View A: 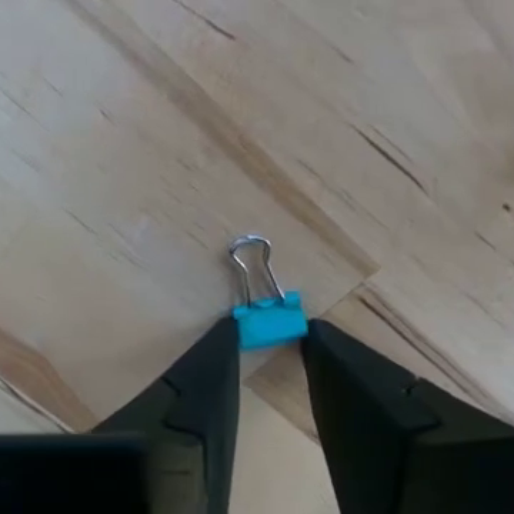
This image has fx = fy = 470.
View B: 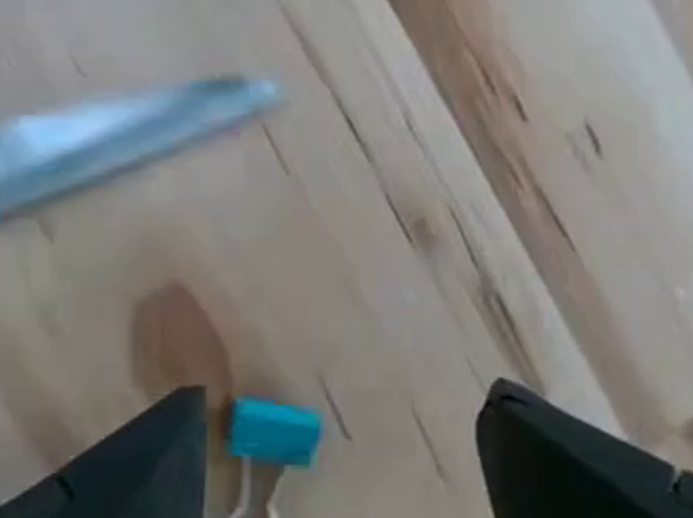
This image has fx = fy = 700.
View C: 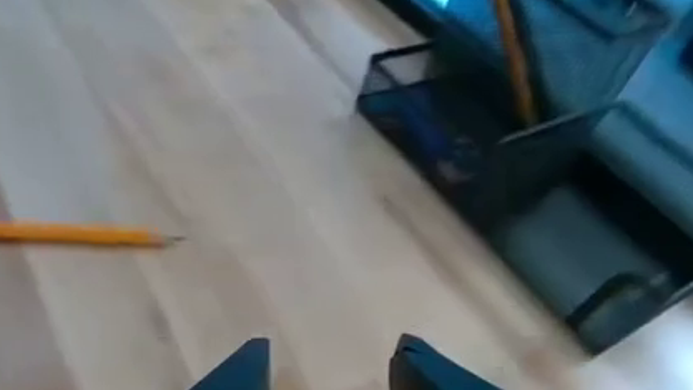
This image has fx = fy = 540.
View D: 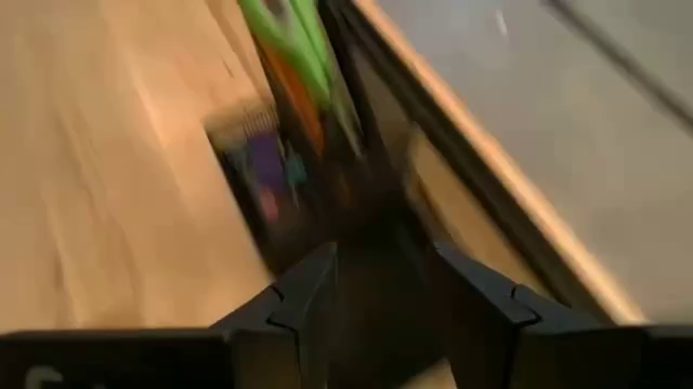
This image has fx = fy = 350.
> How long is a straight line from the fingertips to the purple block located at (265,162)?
18.9 centimetres
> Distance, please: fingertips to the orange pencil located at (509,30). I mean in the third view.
26.8 centimetres
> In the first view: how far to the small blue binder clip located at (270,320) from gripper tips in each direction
left by 0.4 centimetres, up by 0.8 centimetres, back by 0.6 centimetres
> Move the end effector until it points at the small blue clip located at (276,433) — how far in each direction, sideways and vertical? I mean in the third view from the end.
left by 1.3 centimetres, down by 1.0 centimetres
